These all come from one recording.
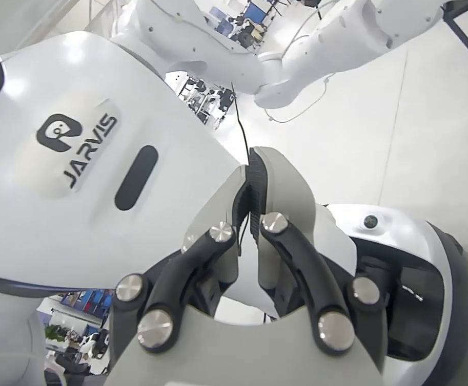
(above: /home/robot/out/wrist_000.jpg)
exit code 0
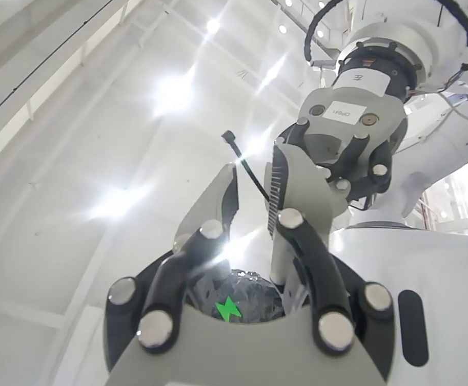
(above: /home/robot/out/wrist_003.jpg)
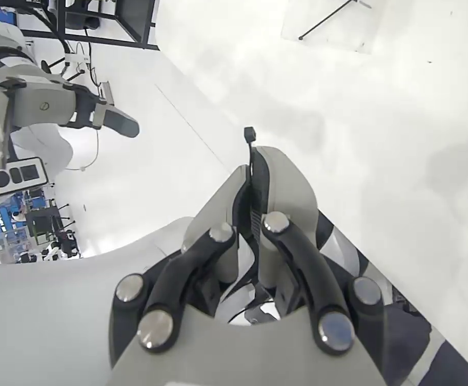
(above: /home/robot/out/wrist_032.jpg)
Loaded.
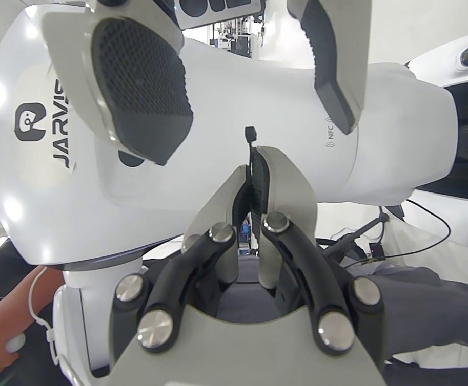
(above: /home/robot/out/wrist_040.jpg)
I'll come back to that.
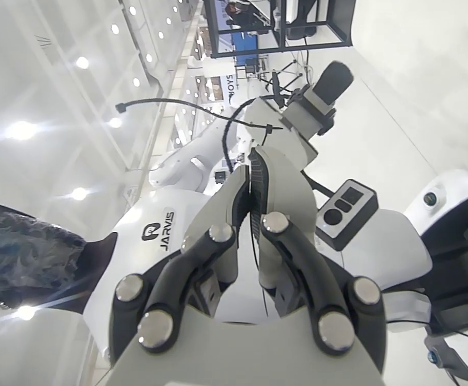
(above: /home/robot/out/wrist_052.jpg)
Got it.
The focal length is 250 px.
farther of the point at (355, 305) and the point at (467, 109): the point at (467, 109)
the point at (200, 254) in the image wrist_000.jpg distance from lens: 8.2 centimetres
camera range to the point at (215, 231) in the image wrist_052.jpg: 8.8 centimetres
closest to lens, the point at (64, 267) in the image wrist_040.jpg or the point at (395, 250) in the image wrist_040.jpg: the point at (64, 267) in the image wrist_040.jpg
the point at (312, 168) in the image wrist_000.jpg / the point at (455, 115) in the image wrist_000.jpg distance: 90.0 centimetres
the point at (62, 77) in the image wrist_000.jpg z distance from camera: 21.5 centimetres
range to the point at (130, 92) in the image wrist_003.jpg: 375.3 centimetres
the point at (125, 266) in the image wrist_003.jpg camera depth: 344.1 centimetres
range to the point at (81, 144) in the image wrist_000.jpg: 20.5 centimetres
